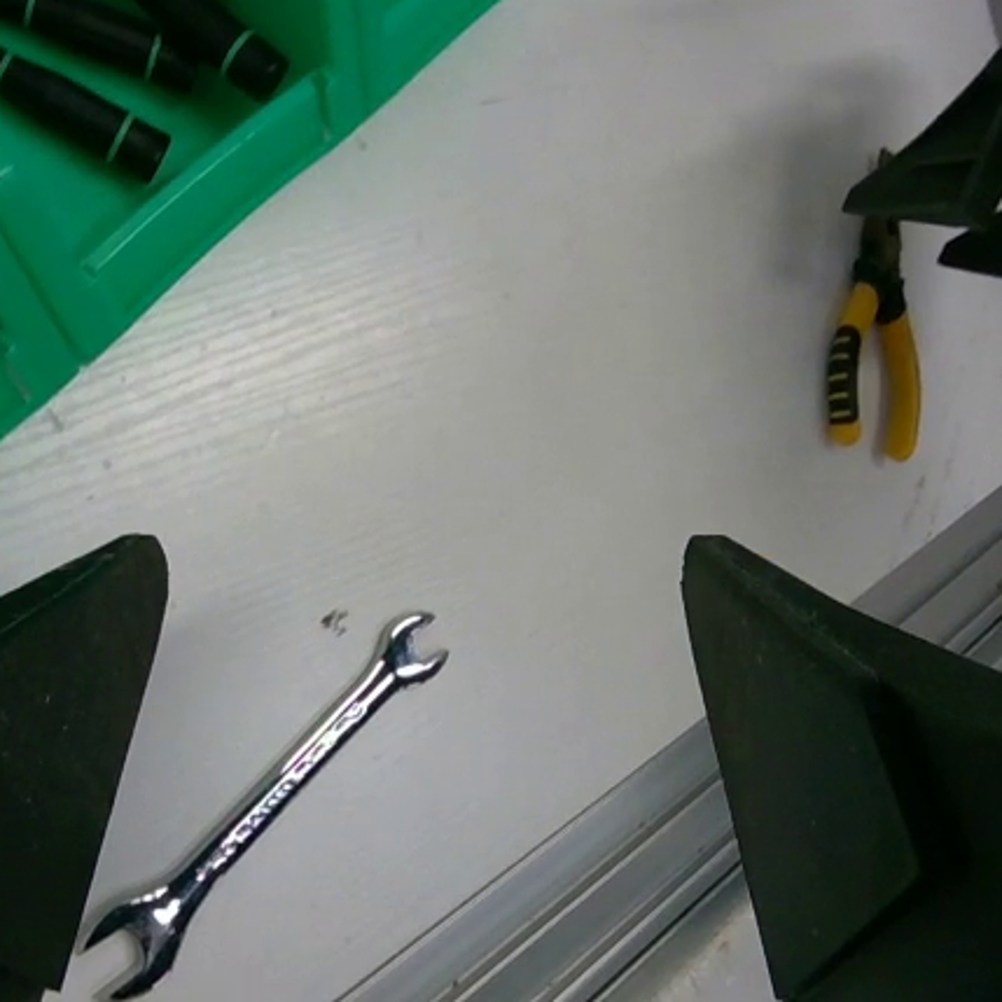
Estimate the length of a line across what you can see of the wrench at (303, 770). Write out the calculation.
Actual size ≈ 12.3 cm
Edge pixels: (135, 944), (416, 654)
Size in pixels = √((416 - 135)² + (944 - 654)²) = 404 px
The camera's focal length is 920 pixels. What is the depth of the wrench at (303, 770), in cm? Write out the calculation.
Depth = focal length × actual size / size in pixels = 920 × 12.3 / 404 = 28.0 cm
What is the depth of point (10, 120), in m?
0.263
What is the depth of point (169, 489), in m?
0.285
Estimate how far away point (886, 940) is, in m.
0.081
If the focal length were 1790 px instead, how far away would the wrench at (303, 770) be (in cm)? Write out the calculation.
Depth = focal length × actual size / size in pixels = 1790 × 12.3 / 404 = 54.5 cm
